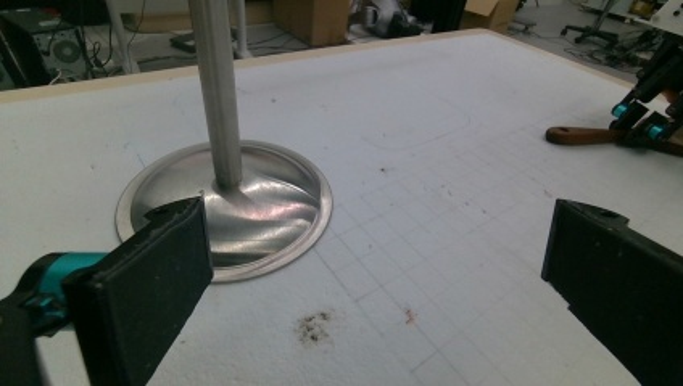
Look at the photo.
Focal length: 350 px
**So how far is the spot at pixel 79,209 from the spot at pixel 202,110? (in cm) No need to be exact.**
15

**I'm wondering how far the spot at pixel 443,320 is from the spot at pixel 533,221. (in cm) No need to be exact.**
13

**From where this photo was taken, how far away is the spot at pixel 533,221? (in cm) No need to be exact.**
28

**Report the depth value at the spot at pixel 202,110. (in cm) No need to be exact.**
35

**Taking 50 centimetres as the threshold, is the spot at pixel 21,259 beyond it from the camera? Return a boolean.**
False

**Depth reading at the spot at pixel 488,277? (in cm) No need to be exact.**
23

